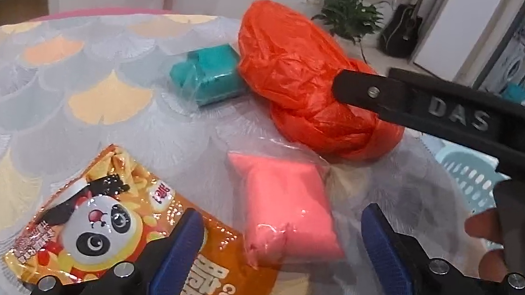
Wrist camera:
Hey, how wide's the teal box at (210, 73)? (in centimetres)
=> about 4.3 cm
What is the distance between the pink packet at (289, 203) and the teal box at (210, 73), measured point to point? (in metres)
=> about 0.098 m
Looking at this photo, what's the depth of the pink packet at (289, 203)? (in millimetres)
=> about 125 mm
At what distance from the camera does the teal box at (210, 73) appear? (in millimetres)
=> about 174 mm
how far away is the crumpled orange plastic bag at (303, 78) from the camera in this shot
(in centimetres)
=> about 16.8 cm
